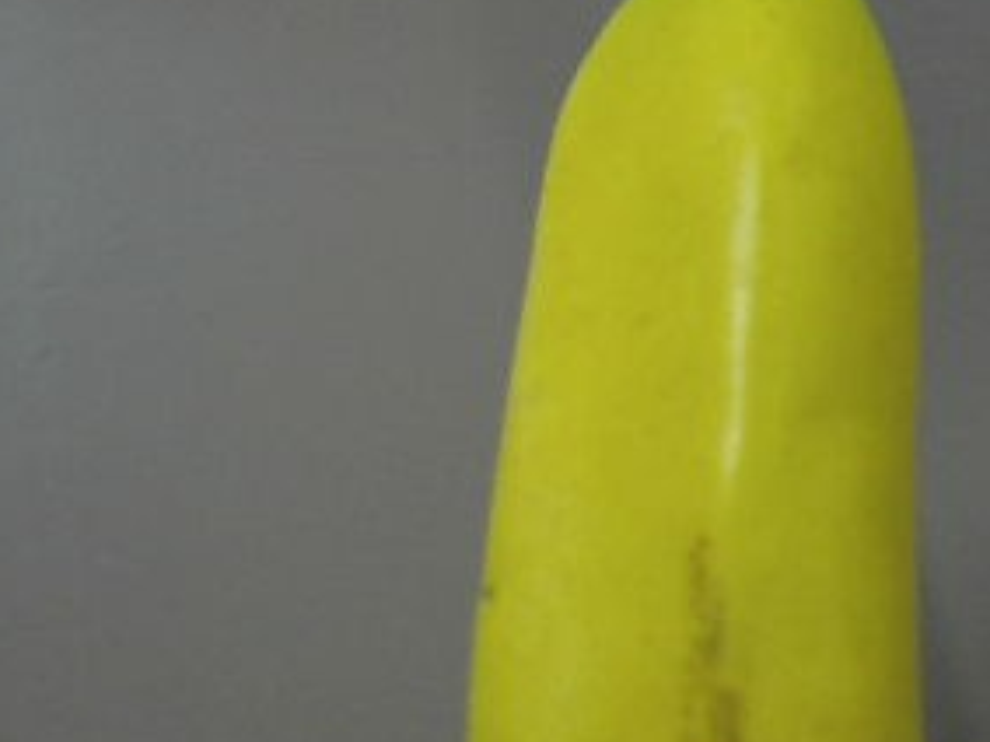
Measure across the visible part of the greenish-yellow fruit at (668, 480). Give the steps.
Physical size ≈ 3.9 cm
Edges: (499, 485), (912, 474)
Size in the image = √((912 − 499)² + (485 − 474)²) = 413 px
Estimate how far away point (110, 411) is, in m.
0.45
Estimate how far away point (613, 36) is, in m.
0.17
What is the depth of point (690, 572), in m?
0.14
